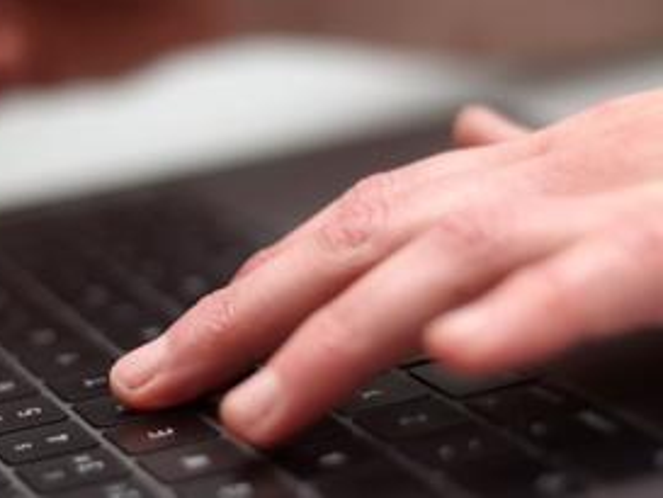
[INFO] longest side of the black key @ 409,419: 19 mm
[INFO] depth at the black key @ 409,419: 475 mm
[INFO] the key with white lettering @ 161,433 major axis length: 19 mm
